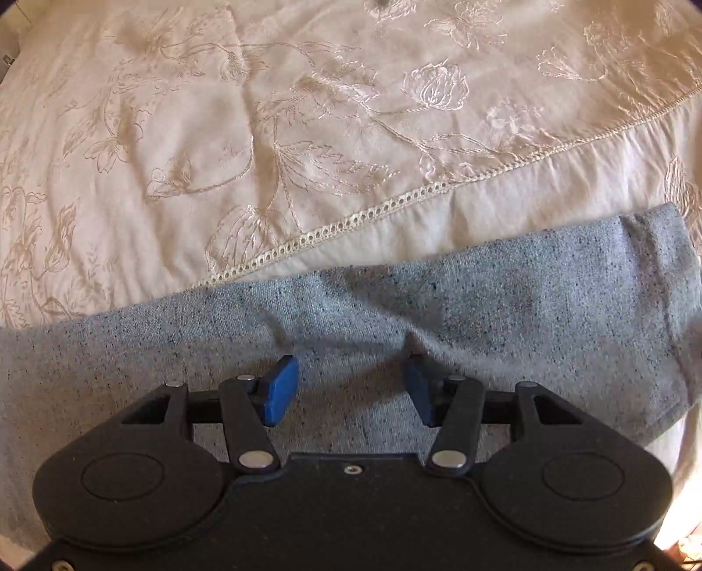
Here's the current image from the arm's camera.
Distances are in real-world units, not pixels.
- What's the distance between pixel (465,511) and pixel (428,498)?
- 8 mm
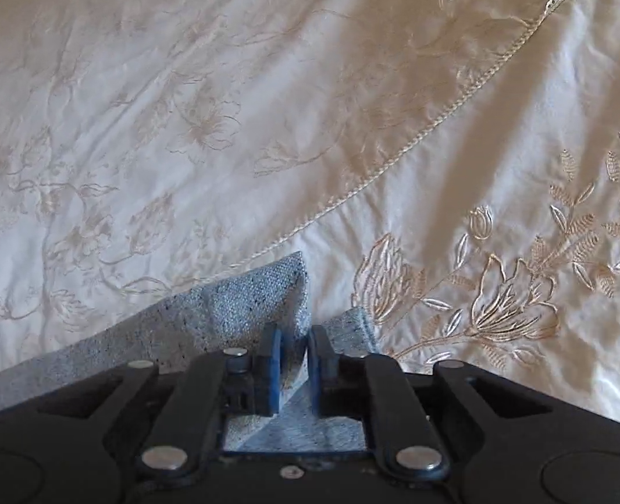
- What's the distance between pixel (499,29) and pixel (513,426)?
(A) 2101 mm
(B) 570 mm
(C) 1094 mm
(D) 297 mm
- (D) 297 mm
